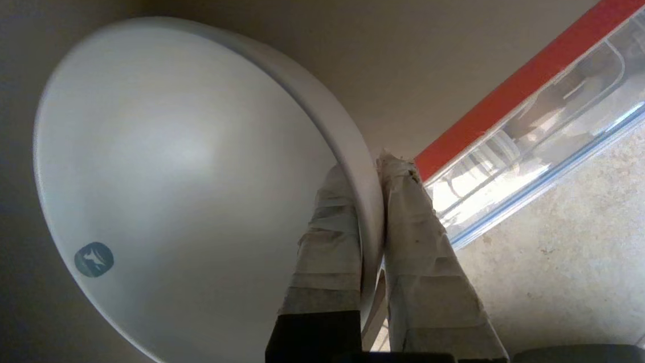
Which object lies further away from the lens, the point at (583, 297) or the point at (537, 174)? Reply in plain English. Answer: The point at (583, 297) is the farther one.
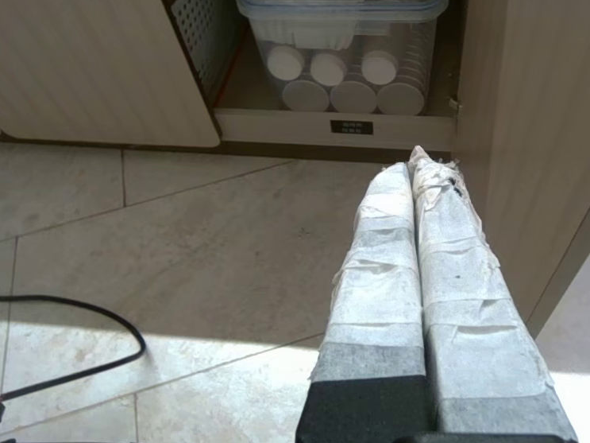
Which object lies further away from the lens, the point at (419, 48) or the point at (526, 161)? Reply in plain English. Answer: The point at (419, 48) is the farther one.
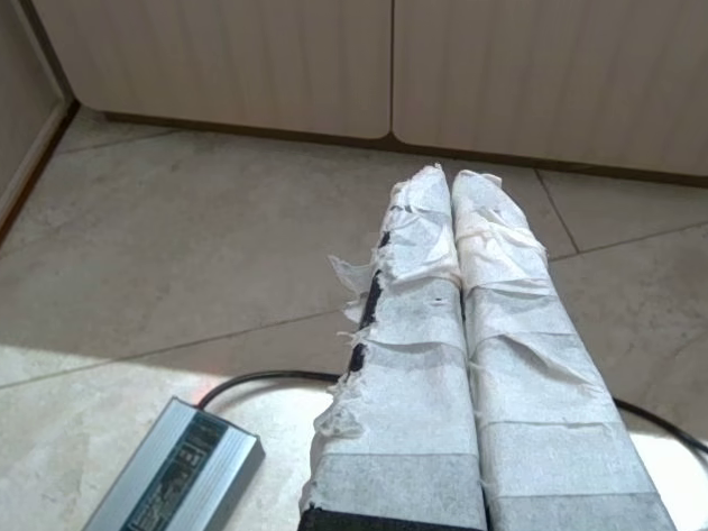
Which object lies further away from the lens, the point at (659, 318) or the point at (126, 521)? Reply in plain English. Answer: The point at (659, 318) is the farther one.
